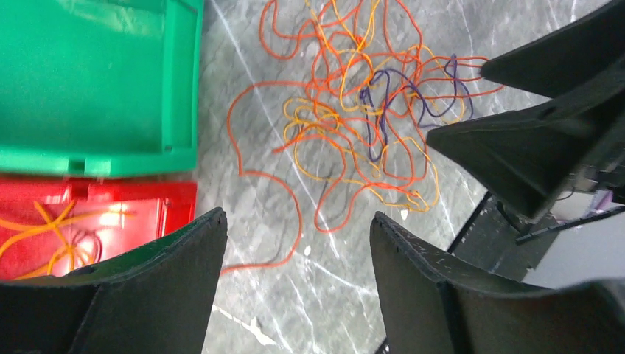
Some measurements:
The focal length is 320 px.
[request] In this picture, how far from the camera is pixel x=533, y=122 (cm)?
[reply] 14.9 cm
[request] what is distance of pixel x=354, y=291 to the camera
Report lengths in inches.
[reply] 12.3 in
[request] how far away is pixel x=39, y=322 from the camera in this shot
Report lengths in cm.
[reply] 5.0 cm
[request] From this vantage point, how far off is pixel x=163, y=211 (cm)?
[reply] 20.5 cm
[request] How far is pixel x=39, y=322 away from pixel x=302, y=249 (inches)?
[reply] 9.6 in
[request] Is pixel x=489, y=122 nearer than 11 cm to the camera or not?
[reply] No
